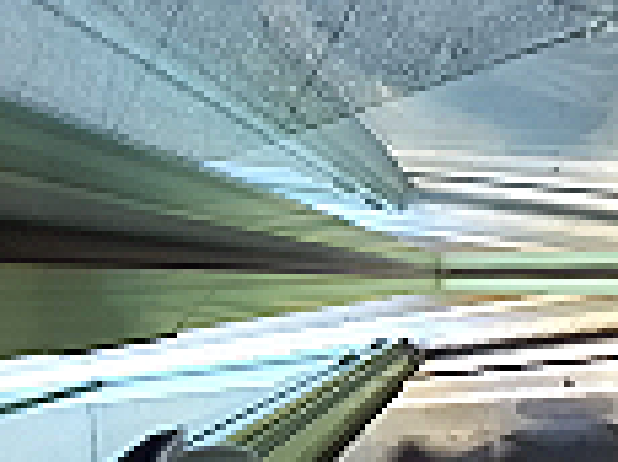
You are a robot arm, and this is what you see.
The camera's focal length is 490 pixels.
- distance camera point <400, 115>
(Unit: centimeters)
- 116.6 centimeters
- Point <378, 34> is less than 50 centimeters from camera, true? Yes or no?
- no
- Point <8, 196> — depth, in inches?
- 6.8 inches
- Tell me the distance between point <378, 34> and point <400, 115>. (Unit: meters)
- 0.191 meters
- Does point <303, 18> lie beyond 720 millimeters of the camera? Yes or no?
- yes
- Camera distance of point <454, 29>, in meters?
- 1.068 meters
